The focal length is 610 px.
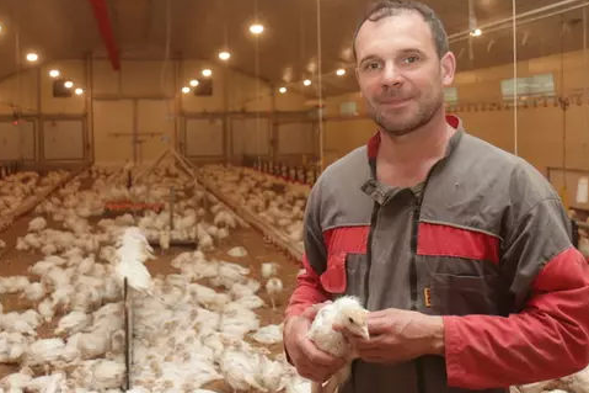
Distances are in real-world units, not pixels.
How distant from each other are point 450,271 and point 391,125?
1.04ft

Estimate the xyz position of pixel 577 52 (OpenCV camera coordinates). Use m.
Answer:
(4.24, -2.16, 9.07)

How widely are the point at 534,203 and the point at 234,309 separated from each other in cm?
407

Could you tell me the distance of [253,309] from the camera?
5.40 meters

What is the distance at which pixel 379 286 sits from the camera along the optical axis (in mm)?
1297

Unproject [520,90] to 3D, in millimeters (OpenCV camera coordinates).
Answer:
(3823, -1793, 10245)

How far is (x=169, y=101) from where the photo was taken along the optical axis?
2272 cm

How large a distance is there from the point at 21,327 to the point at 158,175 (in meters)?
13.0

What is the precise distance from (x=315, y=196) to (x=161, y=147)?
2265 centimetres

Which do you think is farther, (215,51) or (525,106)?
(215,51)

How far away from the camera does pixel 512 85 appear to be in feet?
33.0

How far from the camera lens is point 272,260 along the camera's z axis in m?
7.45

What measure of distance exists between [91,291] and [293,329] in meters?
4.23

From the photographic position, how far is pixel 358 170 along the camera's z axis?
4.62ft

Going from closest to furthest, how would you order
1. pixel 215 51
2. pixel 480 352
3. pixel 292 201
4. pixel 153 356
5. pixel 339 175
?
1. pixel 480 352
2. pixel 339 175
3. pixel 153 356
4. pixel 292 201
5. pixel 215 51

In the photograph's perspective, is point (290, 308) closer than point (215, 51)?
Yes

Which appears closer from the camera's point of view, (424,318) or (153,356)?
(424,318)

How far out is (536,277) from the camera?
1.16 m

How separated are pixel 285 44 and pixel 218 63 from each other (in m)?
8.44

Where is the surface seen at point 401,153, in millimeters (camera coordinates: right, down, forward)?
(233, -95, 1325)

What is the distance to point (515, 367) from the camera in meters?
1.14

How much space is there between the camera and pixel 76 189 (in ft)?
46.2

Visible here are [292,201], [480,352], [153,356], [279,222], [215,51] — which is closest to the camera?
[480,352]
